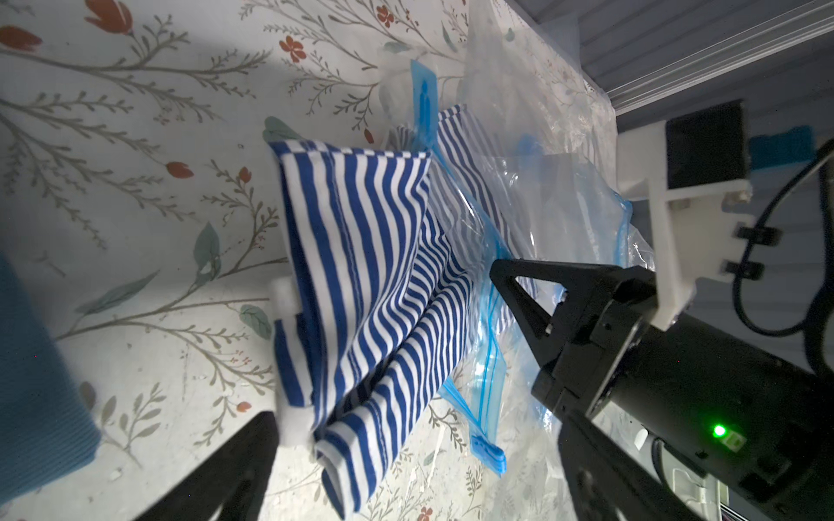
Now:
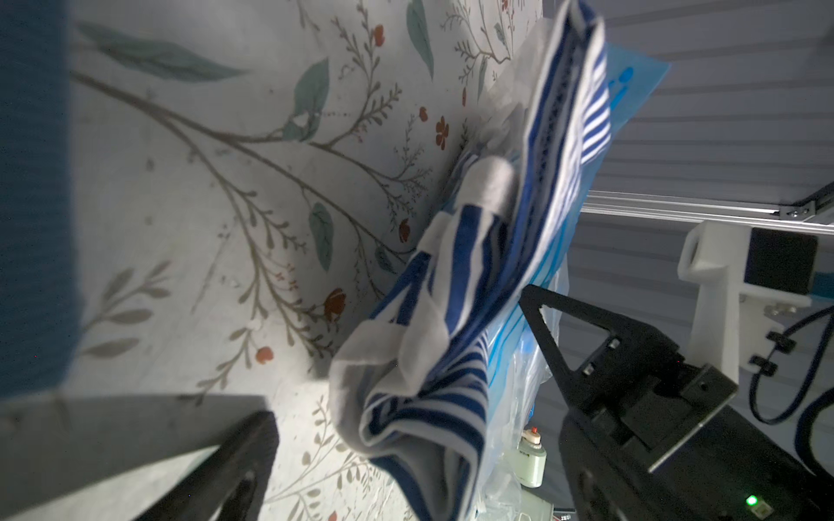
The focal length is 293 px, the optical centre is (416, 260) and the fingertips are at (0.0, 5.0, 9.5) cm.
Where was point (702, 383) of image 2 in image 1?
[604, 324]
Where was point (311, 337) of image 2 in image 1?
[277, 384]
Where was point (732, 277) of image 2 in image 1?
[653, 191]
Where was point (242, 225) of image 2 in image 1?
[193, 345]
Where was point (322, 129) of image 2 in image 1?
[225, 263]
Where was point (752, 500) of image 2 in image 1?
[720, 431]
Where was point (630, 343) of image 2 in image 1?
[579, 292]
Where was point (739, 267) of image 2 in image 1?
[660, 174]
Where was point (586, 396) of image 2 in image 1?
[552, 355]
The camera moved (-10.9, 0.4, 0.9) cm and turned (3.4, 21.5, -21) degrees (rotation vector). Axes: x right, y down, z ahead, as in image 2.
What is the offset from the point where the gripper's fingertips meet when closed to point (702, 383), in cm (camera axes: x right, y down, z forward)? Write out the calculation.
In image 1: (604, 324)
Lens distortion: small
Corrected for the turn = (604, 324) rotated by (-3.4, -21.5, 21) degrees = (445, 371)
Parallax in x = 445 - 702 = -257 px
Pixels from centre = 445 - 416 = 29 px
Depth = (focal length * move right - pixels from centre * move ahead) / parallax = (293 * (-10.9) - 29 * 0.9) / (-257) = (-3193.7 - 26.1) / (-257) = -3219.8 / (-257) = 12.5 cm
Right of the camera: about 12.2 cm
Down from the camera: about 4.9 cm
Offset = (right, down, depth) - fingertips = (12.2, 4.9, 12.5) - (0.0, 5.0, 9.5) = (12.2, -0.1, 3.0) cm
If I closed now, would that point be between the fingertips? no
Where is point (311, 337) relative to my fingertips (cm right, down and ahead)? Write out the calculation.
In image 1: (277, 384)
Lens distortion: small
Corrected for the turn = (277, 384) rotated by (-3.4, -21.5, 21) degrees = (36, 348)
Parallax in x = 36 - 311 = -275 px
Pixels from centre = 36 - 416 = -380 px
Depth = (focal length * move right - pixels from centre * move ahead) / parallax = (293 * (-10.9) - (-380) * 0.9) / (-275) = (-3193.7 - (-342)) / (-275) = -2851.7 / (-275) = 10.4 cm
Right of the camera = (x - centre x) * depth / focal length = (311 - 416) * 10.4 / 293 = -3.7 cm
Down from the camera = (y - centre y) * depth / focal length = (337 - 260) * 10.4 / 293 = 2.7 cm
Offset = (right, down, depth) - fingertips = (-3.7, 2.7, 10.4) - (0.0, 5.0, 9.5) = (-3.7, -2.3, 0.9) cm
If I closed now, would that point be between the fingertips? no
